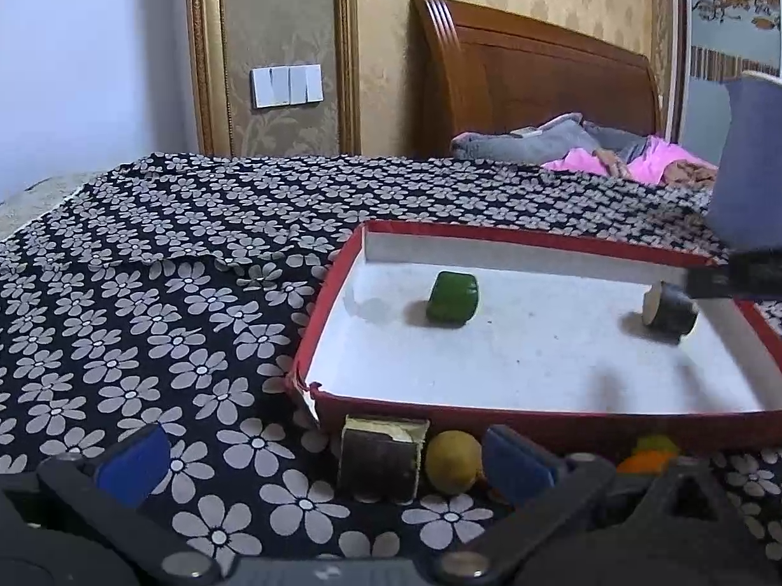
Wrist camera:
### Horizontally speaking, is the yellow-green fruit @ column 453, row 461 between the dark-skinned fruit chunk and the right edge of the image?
no

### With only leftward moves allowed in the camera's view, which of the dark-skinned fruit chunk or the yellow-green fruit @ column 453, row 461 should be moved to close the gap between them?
the dark-skinned fruit chunk

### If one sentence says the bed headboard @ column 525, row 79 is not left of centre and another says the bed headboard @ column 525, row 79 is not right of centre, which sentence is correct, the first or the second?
the first

